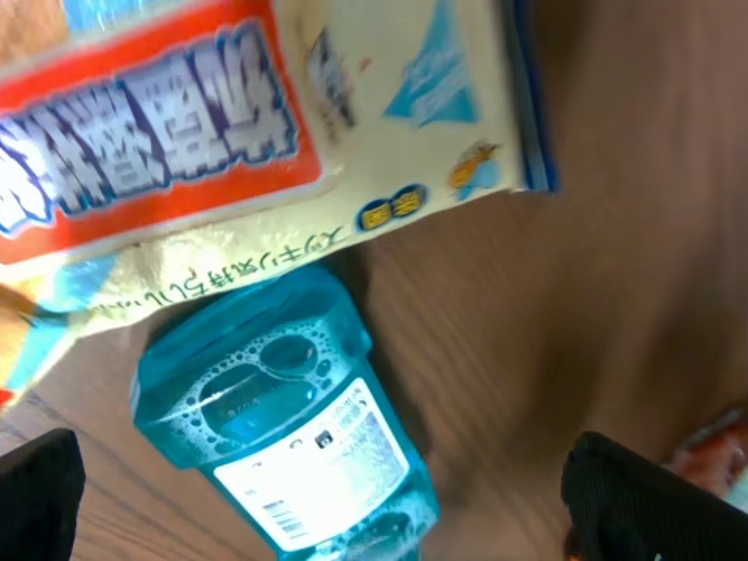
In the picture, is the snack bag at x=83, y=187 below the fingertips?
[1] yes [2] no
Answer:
2
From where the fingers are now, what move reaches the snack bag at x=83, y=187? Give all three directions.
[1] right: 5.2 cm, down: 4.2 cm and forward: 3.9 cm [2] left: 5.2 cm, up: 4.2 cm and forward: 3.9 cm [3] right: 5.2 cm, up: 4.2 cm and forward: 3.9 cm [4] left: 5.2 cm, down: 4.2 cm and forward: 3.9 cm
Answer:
2
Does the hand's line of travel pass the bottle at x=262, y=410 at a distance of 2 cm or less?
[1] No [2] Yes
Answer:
1
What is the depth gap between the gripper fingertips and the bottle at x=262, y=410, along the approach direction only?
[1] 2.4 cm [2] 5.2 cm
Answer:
2
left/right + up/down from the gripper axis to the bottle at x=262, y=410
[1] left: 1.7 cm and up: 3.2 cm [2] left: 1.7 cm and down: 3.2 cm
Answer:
2
